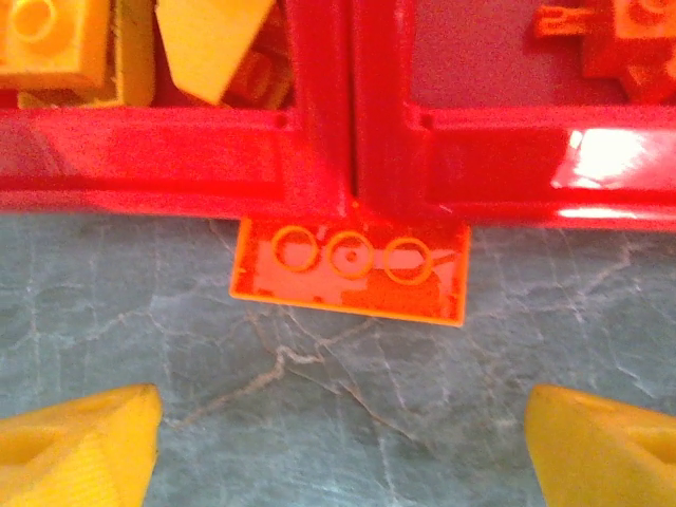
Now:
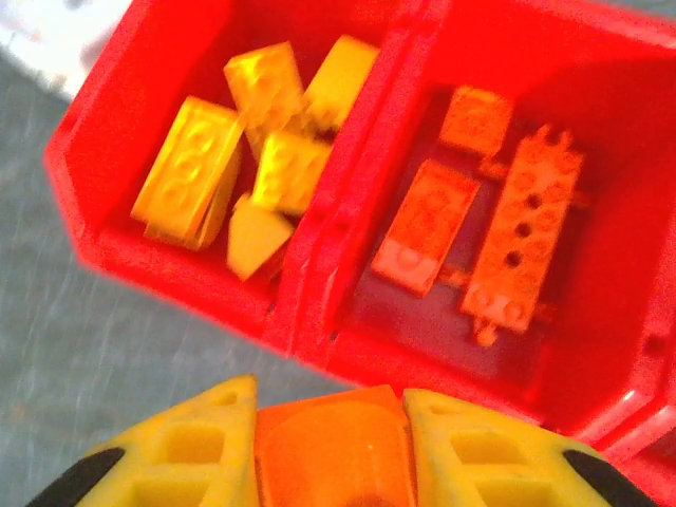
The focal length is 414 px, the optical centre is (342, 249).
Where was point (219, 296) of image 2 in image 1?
[173, 127]
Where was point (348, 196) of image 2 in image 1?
out of view
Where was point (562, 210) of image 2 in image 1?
out of view
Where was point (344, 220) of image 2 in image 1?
out of view
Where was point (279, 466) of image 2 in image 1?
moved
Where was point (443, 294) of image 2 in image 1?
[550, 50]
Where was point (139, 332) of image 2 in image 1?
[84, 287]
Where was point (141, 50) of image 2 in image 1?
out of view
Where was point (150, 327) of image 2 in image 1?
[98, 275]
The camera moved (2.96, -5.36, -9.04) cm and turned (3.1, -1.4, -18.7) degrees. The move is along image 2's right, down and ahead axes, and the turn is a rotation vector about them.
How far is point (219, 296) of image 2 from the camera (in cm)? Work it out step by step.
Same point in image 1: (173, 127)
Lens distortion: small
Without the rotation = (173, 127) rotated by (-3.1, 1.4, 18.7) degrees = (230, 107)
Disparity in y = 107 − 296 = -189 px
Pixels from centre = 107 − 249 = -142 px
Depth = (focal length × move down − pixels from centre × move ahead) / disparity = (414 × (-5.36) − (-142) × (-9.04)) / (-189) = (-2219.04 − 1283.68) / (-189) = -3502.72 / (-189) = 18.5 cm
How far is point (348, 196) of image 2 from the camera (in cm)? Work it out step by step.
Same point in image 1: out of view, so can't triangulate
Depth ≈ 15.2 cm
